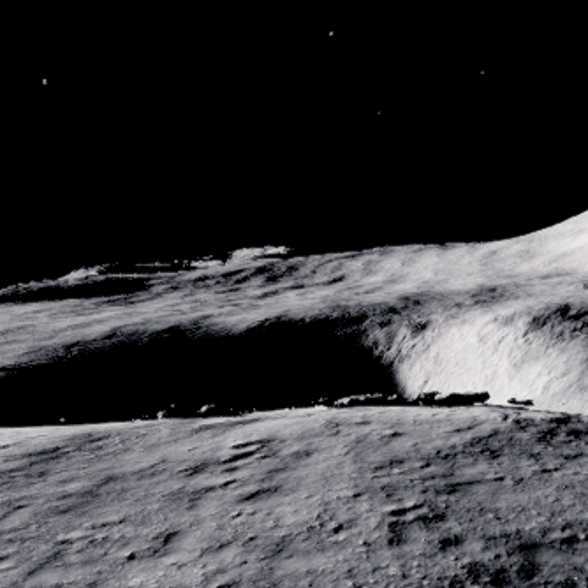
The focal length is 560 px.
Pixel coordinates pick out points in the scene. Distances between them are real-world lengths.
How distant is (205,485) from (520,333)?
75.1 m

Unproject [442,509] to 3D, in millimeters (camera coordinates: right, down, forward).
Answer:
(2851, 4277, 10764)

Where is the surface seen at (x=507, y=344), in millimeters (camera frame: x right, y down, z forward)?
(28501, 7733, 78926)

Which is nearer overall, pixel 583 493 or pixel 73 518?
pixel 73 518

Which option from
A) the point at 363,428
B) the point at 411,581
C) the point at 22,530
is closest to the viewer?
the point at 411,581

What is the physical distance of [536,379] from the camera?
2746 inches

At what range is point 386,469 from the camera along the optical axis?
13013 mm

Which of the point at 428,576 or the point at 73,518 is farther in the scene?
the point at 73,518

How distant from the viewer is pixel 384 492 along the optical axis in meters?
11.6

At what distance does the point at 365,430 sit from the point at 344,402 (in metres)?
6.76

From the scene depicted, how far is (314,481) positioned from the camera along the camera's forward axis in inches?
486

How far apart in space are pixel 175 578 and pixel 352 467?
19.0ft

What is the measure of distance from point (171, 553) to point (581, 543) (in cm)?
699

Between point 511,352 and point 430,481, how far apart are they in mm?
69573

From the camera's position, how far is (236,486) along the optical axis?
12231mm

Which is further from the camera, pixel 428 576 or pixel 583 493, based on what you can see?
pixel 583 493

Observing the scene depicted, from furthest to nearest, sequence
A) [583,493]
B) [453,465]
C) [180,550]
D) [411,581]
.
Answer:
[453,465] → [583,493] → [180,550] → [411,581]

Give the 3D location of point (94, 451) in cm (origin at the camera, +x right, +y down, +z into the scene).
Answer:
(-592, 476, 1566)

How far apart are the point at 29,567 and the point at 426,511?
7397mm

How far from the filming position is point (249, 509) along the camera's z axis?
10.9m

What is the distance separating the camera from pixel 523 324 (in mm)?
81898

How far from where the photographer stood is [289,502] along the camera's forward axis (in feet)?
36.8

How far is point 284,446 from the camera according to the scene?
15.1 m
